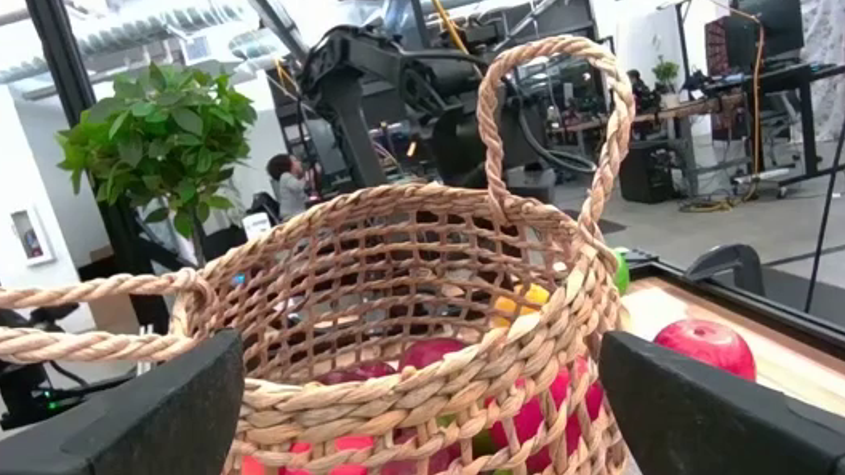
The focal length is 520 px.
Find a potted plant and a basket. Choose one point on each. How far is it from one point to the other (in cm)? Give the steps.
Potted plant: pixel (156, 144), depth ≈ 56.2 cm
Basket: pixel (397, 250), depth ≈ 47.3 cm
Difference in the image plane ≈ 28.7 cm
Depth difference = 56.2 - 47.3 = 8.9 cm
Straight-line distance = √(difference in the image plane² + depth difference²) = √(28.7² + 8.9²) = 30.0 cm
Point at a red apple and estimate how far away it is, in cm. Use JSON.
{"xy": [703, 339], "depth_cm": 39.7}
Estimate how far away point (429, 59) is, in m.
0.529
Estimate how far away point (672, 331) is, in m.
0.412
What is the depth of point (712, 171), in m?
4.082
